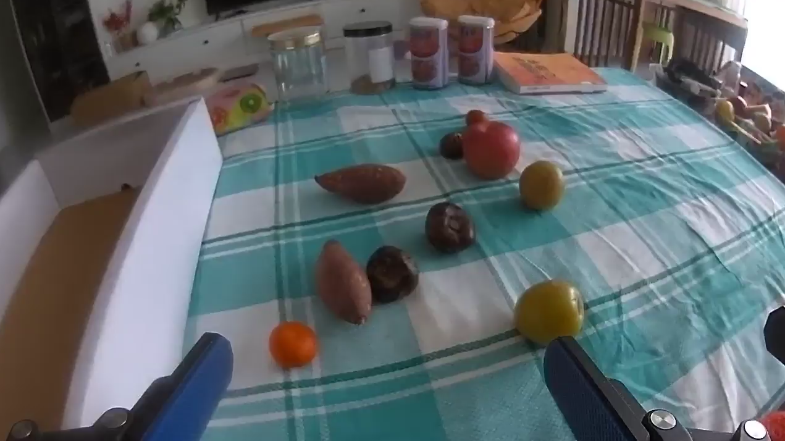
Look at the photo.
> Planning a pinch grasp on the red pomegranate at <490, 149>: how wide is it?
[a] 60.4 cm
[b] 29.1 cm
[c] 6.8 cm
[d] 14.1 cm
c
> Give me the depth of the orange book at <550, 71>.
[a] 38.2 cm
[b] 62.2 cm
b
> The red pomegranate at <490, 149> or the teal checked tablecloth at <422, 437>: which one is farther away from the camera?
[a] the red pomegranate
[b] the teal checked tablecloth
a
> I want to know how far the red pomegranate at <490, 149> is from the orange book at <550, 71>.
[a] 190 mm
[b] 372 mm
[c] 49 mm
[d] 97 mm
b
